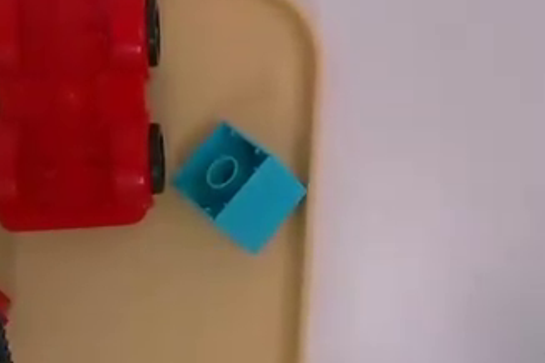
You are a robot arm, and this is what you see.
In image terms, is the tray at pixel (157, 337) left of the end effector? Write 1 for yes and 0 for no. 1
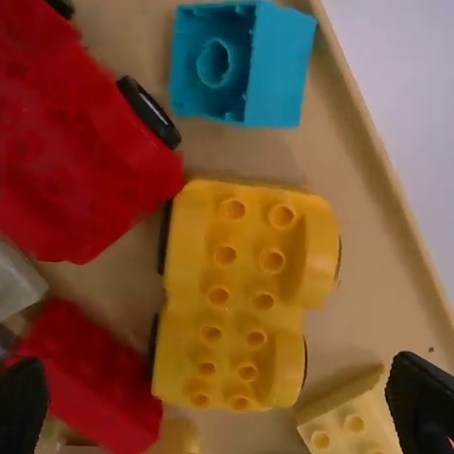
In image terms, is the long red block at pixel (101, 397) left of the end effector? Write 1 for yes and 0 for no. 1
